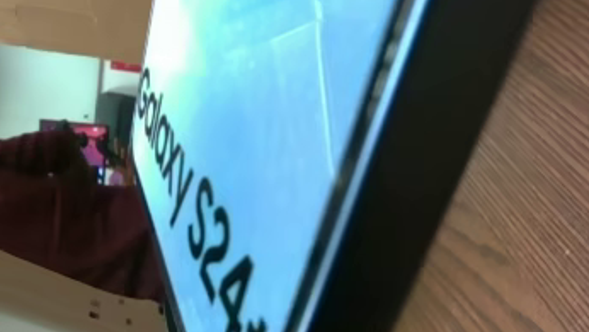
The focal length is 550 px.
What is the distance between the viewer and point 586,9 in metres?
0.285

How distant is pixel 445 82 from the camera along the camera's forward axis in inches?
1.42

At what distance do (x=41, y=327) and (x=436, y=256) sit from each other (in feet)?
0.845

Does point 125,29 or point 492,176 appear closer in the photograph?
point 492,176

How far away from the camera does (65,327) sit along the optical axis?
0.343 metres

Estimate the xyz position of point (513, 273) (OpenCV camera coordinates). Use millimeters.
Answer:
(111, 56, 306)

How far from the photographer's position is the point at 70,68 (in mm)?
3308

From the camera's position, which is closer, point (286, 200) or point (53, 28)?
point (286, 200)

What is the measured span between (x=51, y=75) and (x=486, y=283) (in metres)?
3.427

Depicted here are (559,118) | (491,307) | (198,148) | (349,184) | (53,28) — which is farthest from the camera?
(53,28)

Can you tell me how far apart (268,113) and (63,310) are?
349 mm

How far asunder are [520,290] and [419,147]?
0.951 feet

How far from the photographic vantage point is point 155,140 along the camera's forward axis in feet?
0.263

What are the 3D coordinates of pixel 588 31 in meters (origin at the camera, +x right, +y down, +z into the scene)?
(0.133, -0.062, 0.283)

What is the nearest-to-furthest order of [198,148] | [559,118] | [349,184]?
[349,184] → [198,148] → [559,118]

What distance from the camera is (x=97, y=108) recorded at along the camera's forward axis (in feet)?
11.153

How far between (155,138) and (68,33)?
818 millimetres

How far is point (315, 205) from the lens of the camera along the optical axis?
0.129 ft

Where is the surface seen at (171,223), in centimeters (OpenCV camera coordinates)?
(-1.6, 0.7, 6.9)

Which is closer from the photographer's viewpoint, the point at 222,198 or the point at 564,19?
the point at 222,198

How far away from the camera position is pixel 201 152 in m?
0.060

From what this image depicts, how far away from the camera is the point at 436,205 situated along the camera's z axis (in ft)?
0.124
